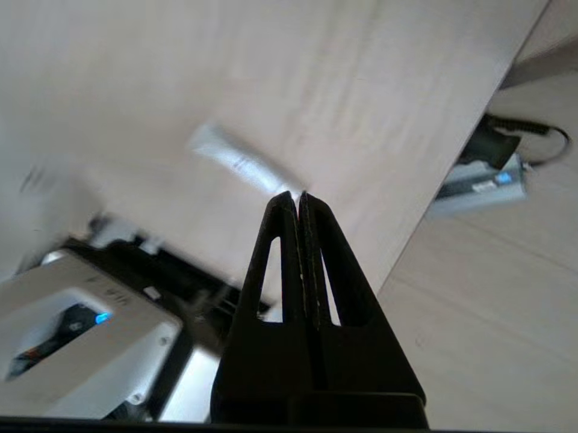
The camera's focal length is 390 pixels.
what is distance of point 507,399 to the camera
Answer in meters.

About 1.039 meters from the camera.

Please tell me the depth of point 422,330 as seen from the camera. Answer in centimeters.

About 104.7 centimeters from the camera.

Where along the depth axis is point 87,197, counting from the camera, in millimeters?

Around 269 millimeters.

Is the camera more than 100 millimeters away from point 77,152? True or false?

true

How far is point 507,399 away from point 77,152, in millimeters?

roughly 1179 millimeters

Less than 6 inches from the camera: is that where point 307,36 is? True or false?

false

